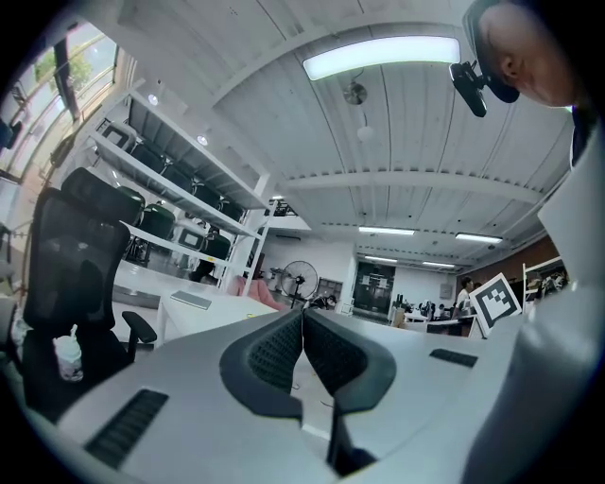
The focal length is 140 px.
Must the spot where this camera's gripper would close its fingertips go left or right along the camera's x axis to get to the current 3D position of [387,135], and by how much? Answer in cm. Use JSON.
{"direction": "right", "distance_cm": 111.7}

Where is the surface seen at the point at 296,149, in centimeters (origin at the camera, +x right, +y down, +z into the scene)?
(-10.3, -152.5, 216.7)

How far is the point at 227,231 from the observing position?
2051mm

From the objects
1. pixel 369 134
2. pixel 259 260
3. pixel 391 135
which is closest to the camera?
pixel 369 134

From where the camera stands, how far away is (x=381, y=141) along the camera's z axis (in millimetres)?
1606

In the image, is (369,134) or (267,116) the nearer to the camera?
(369,134)

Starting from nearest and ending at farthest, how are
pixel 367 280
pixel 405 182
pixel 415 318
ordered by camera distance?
pixel 405 182
pixel 415 318
pixel 367 280

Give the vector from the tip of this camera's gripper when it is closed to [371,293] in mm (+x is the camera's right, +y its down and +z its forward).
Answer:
(3161, 2397, 5946)

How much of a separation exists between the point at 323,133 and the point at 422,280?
7.135m

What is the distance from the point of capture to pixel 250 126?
5.984ft

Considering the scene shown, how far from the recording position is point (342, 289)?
4.924m

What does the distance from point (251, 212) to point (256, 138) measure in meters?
1.271

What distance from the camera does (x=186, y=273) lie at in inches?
137.94

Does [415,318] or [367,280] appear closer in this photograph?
[415,318]

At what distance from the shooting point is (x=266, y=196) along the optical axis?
8.055 feet

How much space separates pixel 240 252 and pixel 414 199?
3.421 m

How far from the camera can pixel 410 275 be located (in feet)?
18.440

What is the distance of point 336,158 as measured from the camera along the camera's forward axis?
2.136m

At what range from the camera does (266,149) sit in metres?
2.279

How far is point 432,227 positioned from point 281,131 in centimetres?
415.5

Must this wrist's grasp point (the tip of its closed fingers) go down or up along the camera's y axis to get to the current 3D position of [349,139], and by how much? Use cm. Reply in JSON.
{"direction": "up", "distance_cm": 150.0}

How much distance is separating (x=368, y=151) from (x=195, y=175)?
2269 mm

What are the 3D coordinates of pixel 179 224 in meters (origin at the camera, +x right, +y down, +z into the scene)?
(-1.161, -0.153, 1.103)

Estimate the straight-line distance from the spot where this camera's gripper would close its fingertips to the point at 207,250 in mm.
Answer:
1618

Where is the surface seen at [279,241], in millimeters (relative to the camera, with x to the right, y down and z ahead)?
(-1081, 38, 6616)

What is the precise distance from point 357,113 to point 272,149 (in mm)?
1507

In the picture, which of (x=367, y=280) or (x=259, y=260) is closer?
(x=259, y=260)
